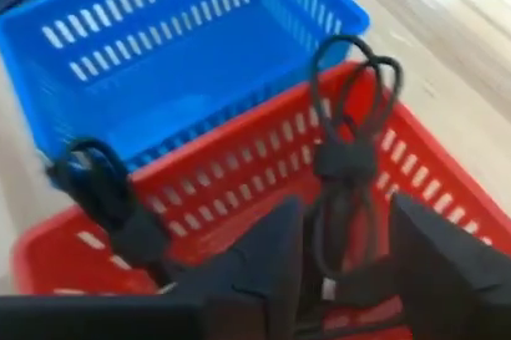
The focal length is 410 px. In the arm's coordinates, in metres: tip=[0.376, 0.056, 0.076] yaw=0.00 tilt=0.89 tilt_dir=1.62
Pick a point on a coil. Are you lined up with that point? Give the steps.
Coil: pixel (347, 228)
Spot straight below the gripper: (344, 254)
Gap right in the picture: about 0.001 m
Gap up in the picture: about 0.009 m
Picture right, in the arm's axes = (cos(yaw), sin(yaw)) = (cos(0.00), sin(0.00)) = (1.000, 0.000)
Picture up, in the arm's axes = (-sin(yaw), cos(yaw)) = (0.000, 1.000)
Move = gap right * picture right + gap up * picture up = 0.001 * (1.000, 0.000) + 0.009 * (0.000, 1.000) = (0.001, 0.009) m
New position = tip + move = (0.376, 0.056) + (0.001, 0.009) = (0.377, 0.065) m
Distance to move = sqrt(0.001^2 + 0.009^2) = 0.009 m
Lined up (within 0.02 m)? 0.009 < 0.02, so yes
